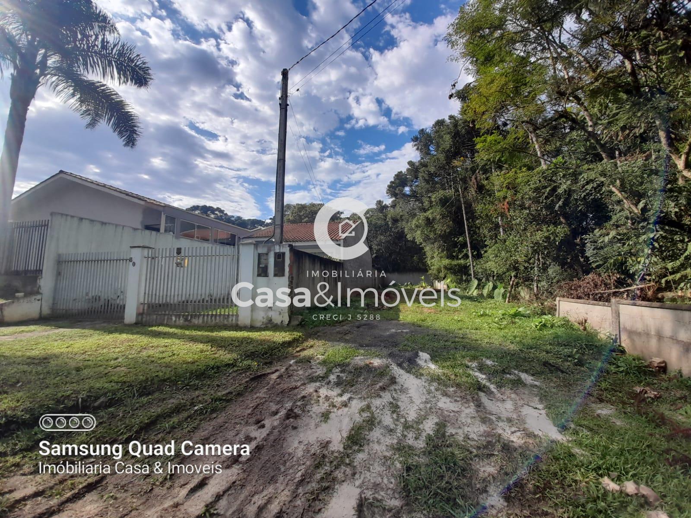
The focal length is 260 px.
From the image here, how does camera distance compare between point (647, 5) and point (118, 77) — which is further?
point (118, 77)

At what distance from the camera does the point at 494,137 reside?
8336 mm

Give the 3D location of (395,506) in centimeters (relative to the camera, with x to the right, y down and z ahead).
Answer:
(29, 143, 153)

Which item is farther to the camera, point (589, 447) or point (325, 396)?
point (325, 396)

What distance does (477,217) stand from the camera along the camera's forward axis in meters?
13.0

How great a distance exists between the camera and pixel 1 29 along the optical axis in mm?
6758

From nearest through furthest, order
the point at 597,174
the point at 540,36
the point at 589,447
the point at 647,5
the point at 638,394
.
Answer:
1. the point at 589,447
2. the point at 638,394
3. the point at 647,5
4. the point at 597,174
5. the point at 540,36

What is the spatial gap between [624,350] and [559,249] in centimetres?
471

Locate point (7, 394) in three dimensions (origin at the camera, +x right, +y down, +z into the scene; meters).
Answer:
(-3.16, 1.27, 2.48)

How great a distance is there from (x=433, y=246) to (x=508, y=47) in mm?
10082

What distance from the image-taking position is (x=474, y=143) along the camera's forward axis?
13539 mm

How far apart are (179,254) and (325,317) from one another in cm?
376

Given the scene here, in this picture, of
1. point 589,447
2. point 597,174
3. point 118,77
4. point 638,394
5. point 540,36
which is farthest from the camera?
point 118,77

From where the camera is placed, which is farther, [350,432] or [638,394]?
[638,394]

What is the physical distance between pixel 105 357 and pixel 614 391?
630 centimetres

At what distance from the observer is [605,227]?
589 cm

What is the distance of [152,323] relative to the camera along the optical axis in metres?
5.91

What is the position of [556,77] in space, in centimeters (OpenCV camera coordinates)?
(444, -382, 555)

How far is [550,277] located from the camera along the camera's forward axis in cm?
784

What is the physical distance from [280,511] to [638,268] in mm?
6194

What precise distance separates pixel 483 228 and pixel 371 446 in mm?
12153

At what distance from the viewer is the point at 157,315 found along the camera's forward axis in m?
5.93

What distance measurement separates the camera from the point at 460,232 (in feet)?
47.2
